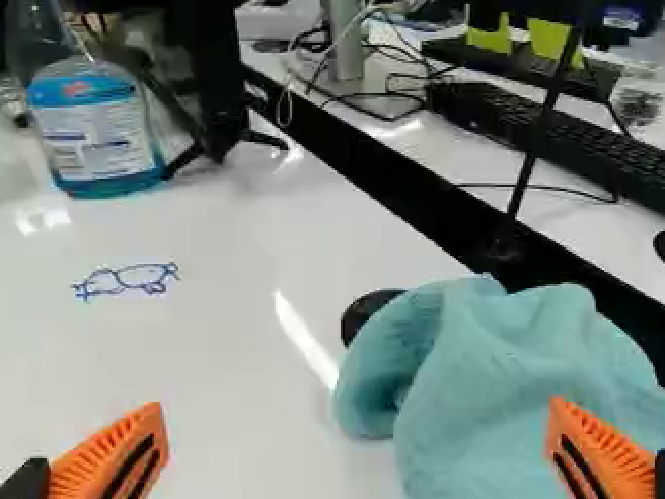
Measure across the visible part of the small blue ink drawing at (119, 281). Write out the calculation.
True span ≈ 8.5 cm
Opposite edges: (73, 286), (178, 276)
Span in the image = sqrt((178 - 73)^2 + (286 - 276)^2) = 105 px
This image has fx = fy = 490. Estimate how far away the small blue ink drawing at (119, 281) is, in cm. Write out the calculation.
Depth = focal length * true span / span in the image = 490 * 8.5 / 105 = 39.7 cm
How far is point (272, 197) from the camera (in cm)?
51.8
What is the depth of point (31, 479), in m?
0.122
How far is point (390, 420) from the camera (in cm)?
29.8
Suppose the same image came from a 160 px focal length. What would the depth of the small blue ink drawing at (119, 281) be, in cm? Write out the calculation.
Depth = focal length * true span / span in the image = 160 * 8.5 / 105 = 13.0 cm
